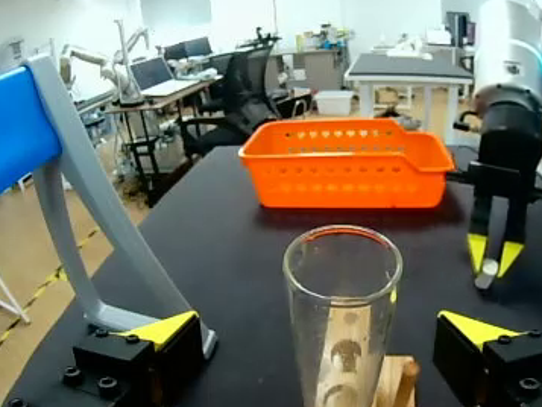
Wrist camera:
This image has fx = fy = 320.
What is the depth value of point (248, 152)? Reply in plain English. The camera is 45.7 centimetres from point (248, 152).
What is the depth value of point (372, 128)? Reply in plain English. The camera is 49.9 centimetres from point (372, 128).
What is the depth value of point (184, 287)? Reply in plain English. The camera is 35.3 centimetres from point (184, 287).
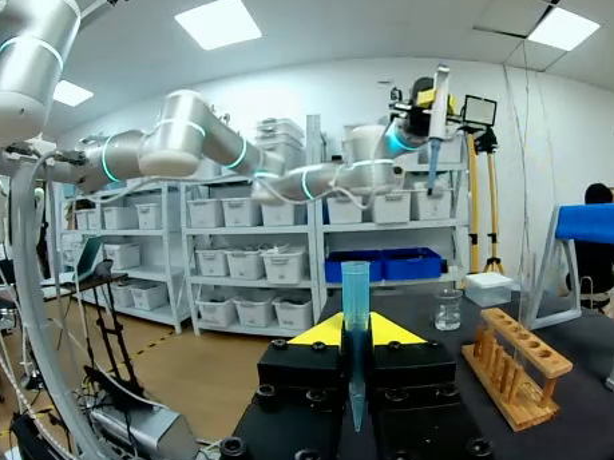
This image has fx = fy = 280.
What is the depth value of point (537, 90)? Reply in plain English. The camera is 205.1 centimetres from point (537, 90).
What is the depth value of point (292, 262)? Reply in plain English. The camera is 205.0 centimetres from point (292, 262).
What is the depth value of point (155, 138)? Reply in plain English. The camera is 51.9 centimetres from point (155, 138).
